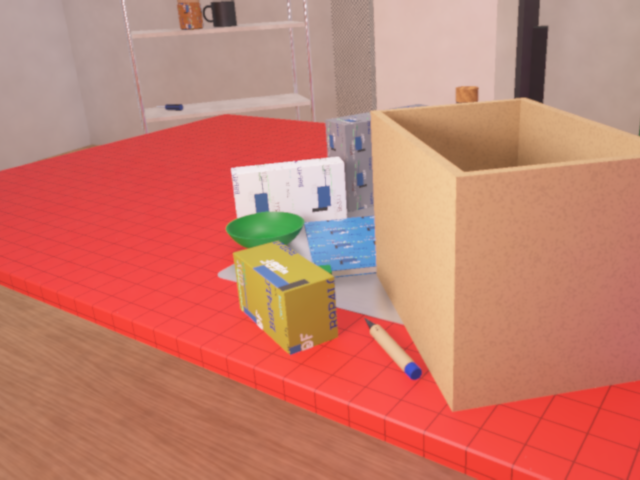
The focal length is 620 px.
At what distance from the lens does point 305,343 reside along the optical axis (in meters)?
0.67

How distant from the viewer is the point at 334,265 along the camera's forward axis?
33.26 inches

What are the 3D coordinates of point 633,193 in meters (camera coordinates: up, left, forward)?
(0.039, -0.260, 0.502)

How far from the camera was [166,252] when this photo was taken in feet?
3.15

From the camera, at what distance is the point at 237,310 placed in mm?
769

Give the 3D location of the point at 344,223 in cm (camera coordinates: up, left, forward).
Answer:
(2.6, -3.9, 99.3)

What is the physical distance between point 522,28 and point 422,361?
491mm

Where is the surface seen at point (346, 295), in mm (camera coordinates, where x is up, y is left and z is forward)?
(-70, -34, 784)

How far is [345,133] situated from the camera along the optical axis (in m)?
1.02

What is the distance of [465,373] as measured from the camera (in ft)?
1.78

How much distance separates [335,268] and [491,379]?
32.7 cm

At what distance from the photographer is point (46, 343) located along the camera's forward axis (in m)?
2.01

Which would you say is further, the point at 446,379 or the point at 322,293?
the point at 322,293

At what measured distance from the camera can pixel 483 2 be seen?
1993 millimetres

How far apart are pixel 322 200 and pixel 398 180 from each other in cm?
37.6

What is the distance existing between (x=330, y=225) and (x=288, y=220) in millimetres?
67

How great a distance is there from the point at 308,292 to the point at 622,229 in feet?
1.01

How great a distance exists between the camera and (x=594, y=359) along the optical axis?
0.56 m

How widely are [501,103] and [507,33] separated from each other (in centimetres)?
147.8
